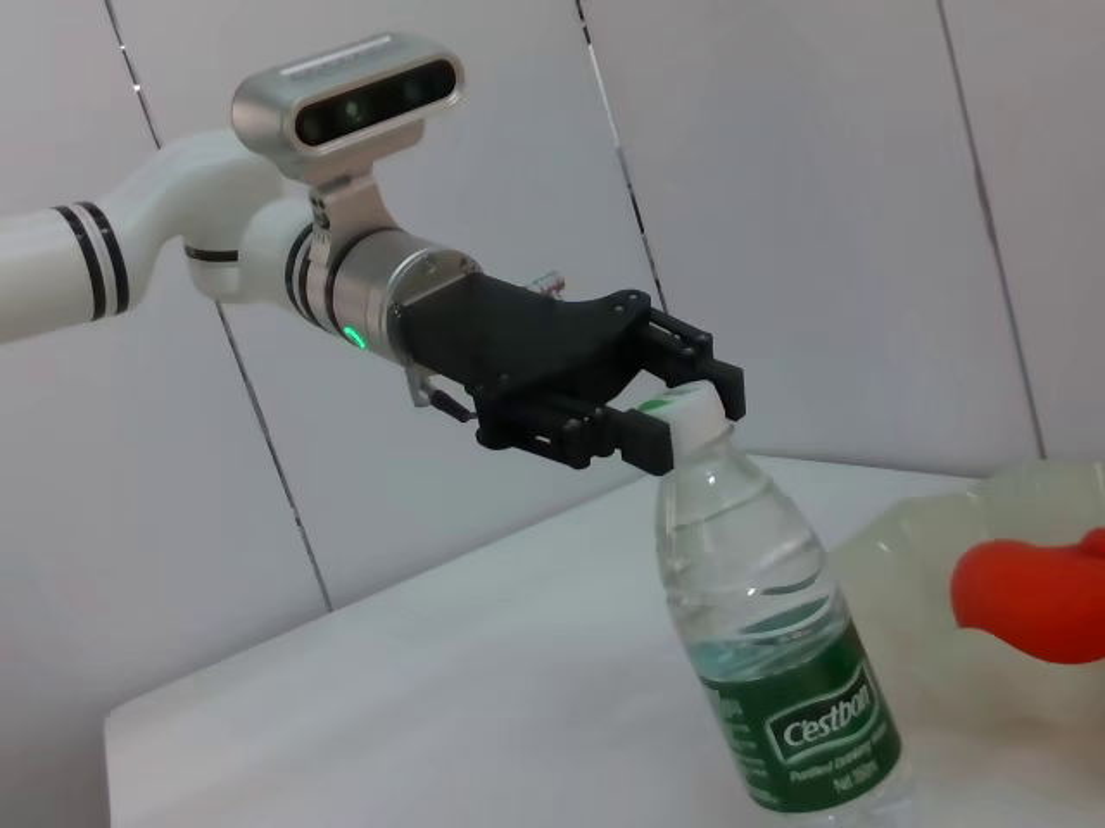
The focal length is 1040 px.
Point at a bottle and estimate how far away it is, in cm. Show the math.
Pixel: (757, 608)
Edges: (688, 651), (837, 589)
Span in the image = √((837 - 688)² + (651 - 589)²) = 161 px
Physical span ≈ 6.3 cm
Distance = focal length × physical span / span in the image = 1040 × 6.3 / 161 = 40.7 cm
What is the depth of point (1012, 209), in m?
0.662
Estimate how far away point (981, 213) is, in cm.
68.5
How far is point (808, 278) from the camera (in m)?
0.850
